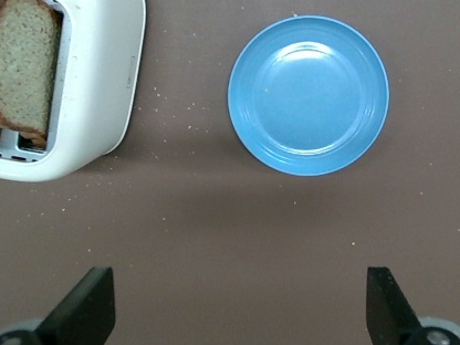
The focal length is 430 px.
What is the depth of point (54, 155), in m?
0.387
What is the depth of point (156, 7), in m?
0.528
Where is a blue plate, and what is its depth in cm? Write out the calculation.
Pixel: (307, 86)
Opposite edges: (252, 152), (365, 39)
Span in pixels = √((365 − 252)² + (152 − 39)²) = 160 px
Real span ≈ 19.6 cm
Depth = focal length × real span / span in pixels = 430 × 19.6 / 160 = 52.7 cm
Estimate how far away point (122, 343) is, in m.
0.584
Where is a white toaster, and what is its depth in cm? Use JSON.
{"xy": [100, 1], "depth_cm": 38.1}
